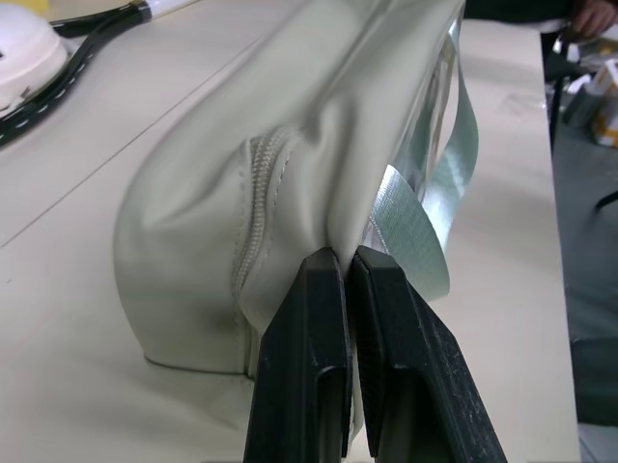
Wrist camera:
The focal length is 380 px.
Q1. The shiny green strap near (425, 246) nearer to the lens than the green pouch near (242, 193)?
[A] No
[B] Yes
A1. [A]

